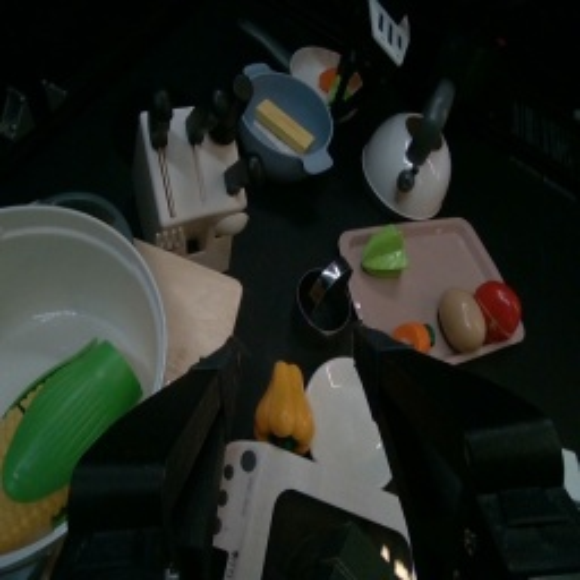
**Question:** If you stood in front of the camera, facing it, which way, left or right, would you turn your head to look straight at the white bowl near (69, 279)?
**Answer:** right

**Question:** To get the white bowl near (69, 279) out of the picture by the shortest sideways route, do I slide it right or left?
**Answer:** left

